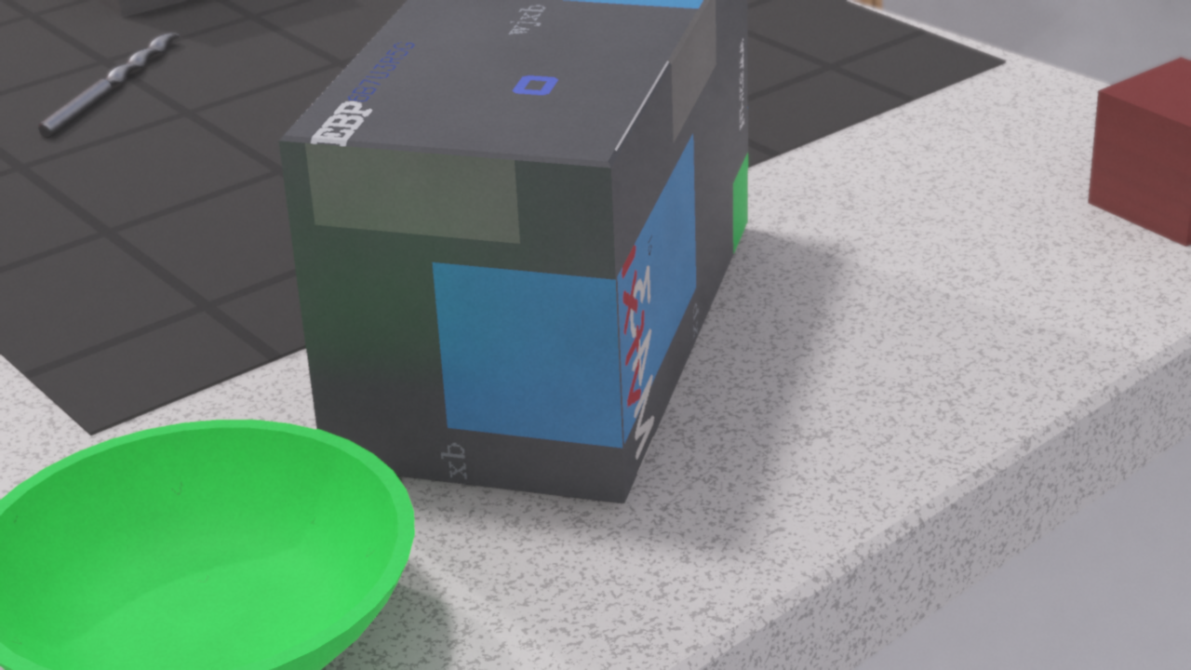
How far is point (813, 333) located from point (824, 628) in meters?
0.090

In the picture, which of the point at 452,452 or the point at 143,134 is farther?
the point at 143,134

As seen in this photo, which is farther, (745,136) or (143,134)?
(143,134)

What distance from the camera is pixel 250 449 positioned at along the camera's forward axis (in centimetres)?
39.6

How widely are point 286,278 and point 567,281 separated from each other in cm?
12.8

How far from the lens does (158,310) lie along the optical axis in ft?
1.567

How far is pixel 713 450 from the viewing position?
0.420 metres

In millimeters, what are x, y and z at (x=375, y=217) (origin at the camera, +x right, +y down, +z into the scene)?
(-41, -22, 384)

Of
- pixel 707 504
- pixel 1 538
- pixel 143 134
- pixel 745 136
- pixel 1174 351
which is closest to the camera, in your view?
pixel 1 538

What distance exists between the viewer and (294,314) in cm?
47.3

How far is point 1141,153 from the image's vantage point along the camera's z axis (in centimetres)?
48.7

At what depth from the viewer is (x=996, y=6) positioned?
253.2 centimetres

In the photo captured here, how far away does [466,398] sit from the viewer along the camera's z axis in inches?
15.73

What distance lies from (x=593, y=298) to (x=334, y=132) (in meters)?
0.057

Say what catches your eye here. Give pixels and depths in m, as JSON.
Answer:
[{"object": "box", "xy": [518, 233], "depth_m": 0.377}]

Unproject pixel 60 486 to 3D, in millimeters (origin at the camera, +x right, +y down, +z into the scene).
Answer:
(-100, 28, 385)

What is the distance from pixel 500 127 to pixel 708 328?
10.0cm

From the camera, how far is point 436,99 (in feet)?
1.287
